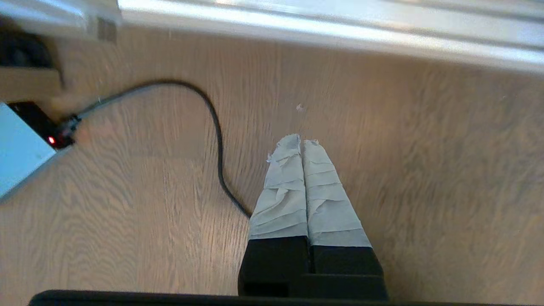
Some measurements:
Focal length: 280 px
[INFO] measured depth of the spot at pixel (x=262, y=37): 17.7 inches.
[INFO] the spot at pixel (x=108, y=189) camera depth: 20.0 inches.
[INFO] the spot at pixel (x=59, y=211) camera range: 20.2 inches.
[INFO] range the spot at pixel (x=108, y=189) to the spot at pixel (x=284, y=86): 14.8 inches.
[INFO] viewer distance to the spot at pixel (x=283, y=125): 19.8 inches.
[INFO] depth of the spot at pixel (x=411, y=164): 21.5 inches.
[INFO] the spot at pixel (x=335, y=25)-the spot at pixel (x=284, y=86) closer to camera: The spot at pixel (x=335, y=25).
